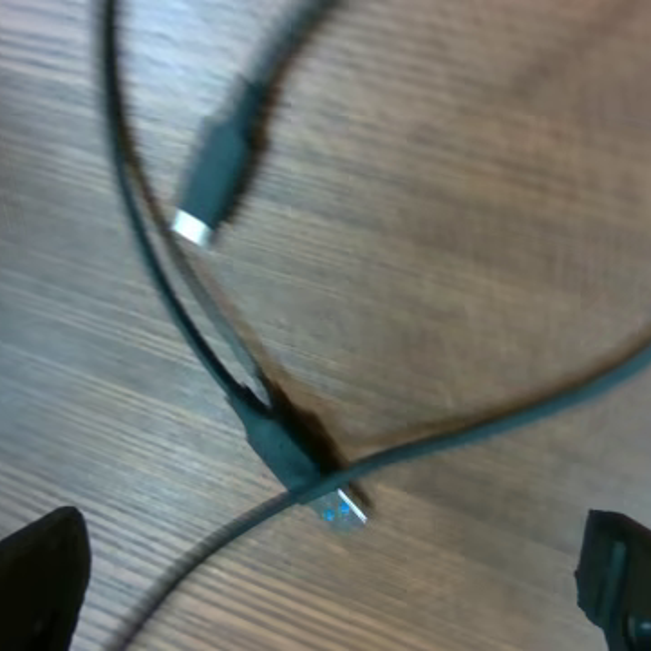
Aligning the TCP with the small connector @ [290, 442] requires a shift to the left.
The remaining forward travel before the fingers are even with the small connector @ [290, 442] is 6 centimeters.
